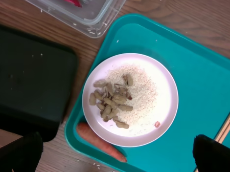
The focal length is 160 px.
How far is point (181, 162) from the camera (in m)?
0.344
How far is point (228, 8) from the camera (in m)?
0.309
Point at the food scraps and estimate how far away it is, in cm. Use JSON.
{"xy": [110, 103], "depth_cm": 30.6}
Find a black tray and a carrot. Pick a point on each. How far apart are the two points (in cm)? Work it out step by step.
Black tray: at (10, 79), depth ≈ 32.1 cm
Carrot: at (100, 143), depth ≈ 31.7 cm
Gap across the image ≈ 22.4 cm
Depth gap = 32.1 - 31.7 = 0.4 cm
Total distance = sqrt(gap across the image^2 + depth gap^2) = sqrt(22.4^2 + 0.4^2) = 22.4 cm
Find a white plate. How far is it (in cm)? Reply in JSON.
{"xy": [167, 111], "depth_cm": 32.2}
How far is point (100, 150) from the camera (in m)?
0.343
